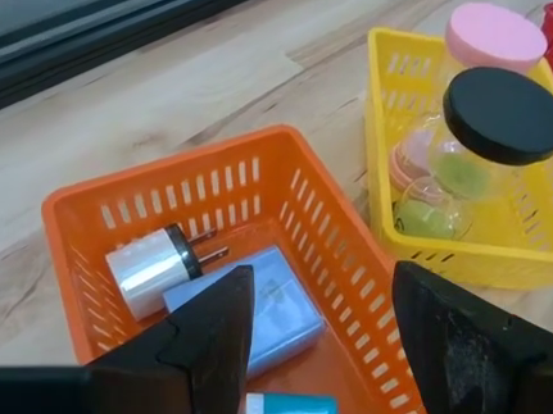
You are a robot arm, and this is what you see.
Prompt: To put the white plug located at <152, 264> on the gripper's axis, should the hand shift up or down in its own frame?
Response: down

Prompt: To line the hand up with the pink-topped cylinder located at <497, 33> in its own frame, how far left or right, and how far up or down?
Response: 8.1 centimetres to the right and 6.7 centimetres up

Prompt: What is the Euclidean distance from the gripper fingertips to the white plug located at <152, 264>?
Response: 9.7 centimetres

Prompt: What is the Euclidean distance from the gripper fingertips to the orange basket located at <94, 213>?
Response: 11.4 centimetres

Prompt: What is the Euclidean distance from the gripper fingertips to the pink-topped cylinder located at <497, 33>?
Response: 14.5 centimetres

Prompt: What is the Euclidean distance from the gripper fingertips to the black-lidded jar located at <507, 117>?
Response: 9.7 centimetres

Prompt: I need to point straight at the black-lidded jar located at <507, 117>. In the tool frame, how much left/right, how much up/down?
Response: 6.9 centimetres to the right and 3.6 centimetres up

